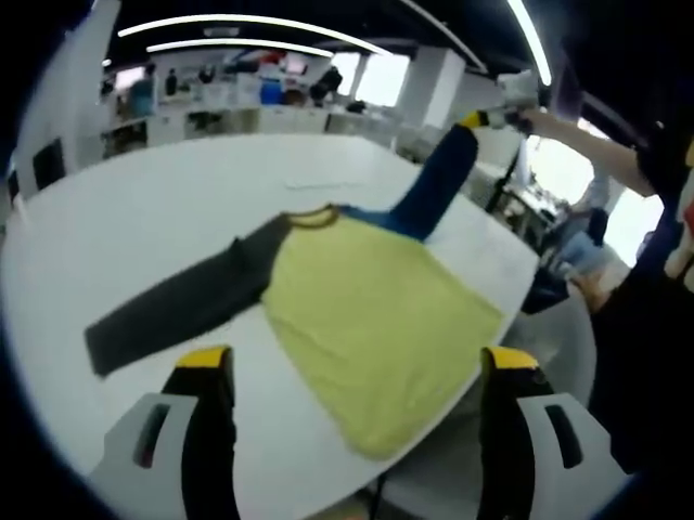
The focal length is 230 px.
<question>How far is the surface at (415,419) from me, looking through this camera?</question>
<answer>217 millimetres</answer>
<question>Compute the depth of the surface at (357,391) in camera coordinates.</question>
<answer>232 millimetres</answer>
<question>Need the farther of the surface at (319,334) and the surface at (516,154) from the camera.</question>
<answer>the surface at (516,154)</answer>
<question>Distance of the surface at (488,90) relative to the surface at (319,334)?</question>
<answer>5495 millimetres</answer>
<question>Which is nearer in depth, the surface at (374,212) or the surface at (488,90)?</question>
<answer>the surface at (374,212)</answer>
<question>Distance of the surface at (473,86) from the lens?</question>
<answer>3540 millimetres</answer>
